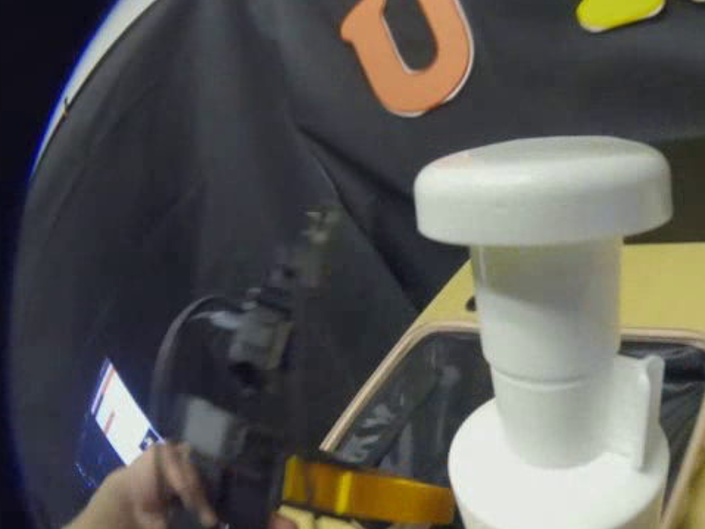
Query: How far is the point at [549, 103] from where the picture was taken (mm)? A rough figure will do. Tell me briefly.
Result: About 629 millimetres.
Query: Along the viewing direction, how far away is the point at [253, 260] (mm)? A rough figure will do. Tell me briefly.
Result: Close to 1019 millimetres.
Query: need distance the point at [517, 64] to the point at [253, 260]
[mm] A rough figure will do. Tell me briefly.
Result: ~651 millimetres
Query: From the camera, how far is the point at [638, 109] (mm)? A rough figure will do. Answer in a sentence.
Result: The point at [638, 109] sits about 563 millimetres away.
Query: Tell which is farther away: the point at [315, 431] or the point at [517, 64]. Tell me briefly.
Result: Looks like the point at [315, 431].
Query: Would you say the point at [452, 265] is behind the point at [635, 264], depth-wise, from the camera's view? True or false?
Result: True.
